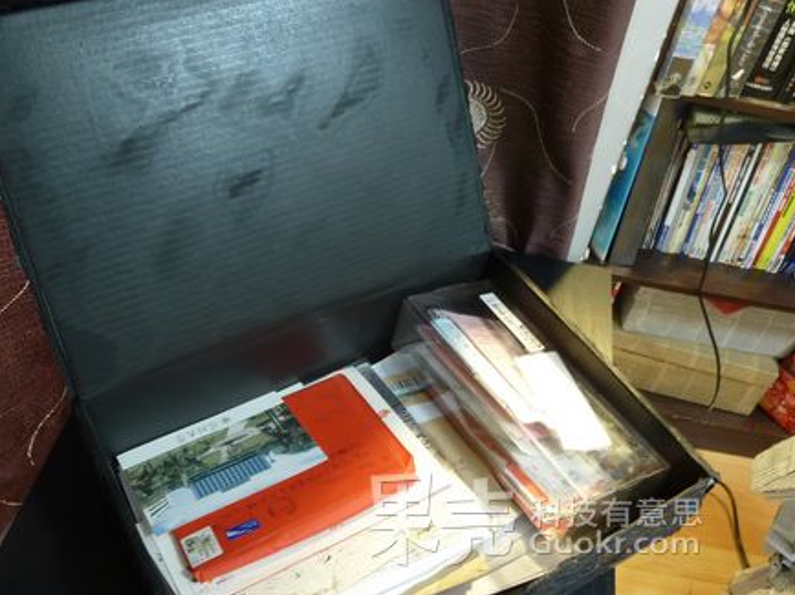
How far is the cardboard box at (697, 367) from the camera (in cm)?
181.3
